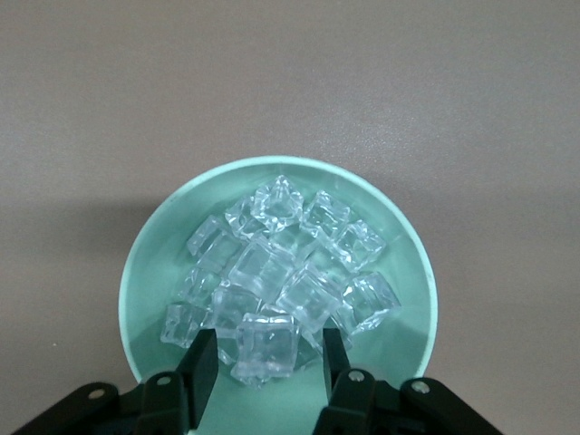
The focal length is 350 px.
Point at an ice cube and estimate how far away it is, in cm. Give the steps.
Location: (324, 217)
Edge pixels: (313, 236), (337, 199)
Apparent size = √((337 - 313)² + (236 - 199)²) = 44 px
True size ≈ 2.1 cm
Depth = focal length × true size / apparent size = 350 × 2.1 / 44 = 16.7 cm
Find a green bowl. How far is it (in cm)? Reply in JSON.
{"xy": [395, 351], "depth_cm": 16.0}
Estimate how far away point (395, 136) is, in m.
0.190
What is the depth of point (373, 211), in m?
0.154
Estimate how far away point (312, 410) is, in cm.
16.9
